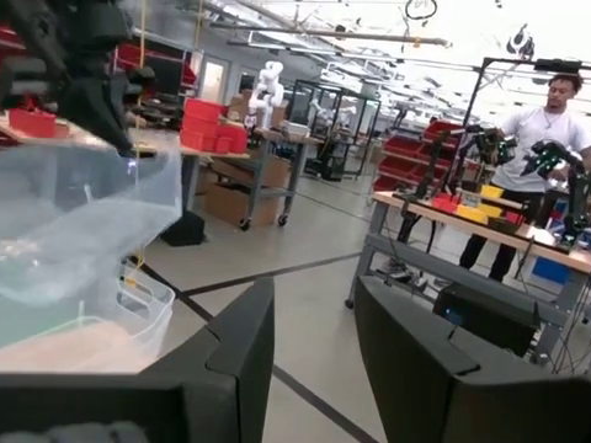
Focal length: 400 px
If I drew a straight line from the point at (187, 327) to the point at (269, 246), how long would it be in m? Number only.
1.45

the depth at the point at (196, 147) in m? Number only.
2.85

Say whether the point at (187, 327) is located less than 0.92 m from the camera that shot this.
No

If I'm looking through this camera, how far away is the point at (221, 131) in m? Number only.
2.95

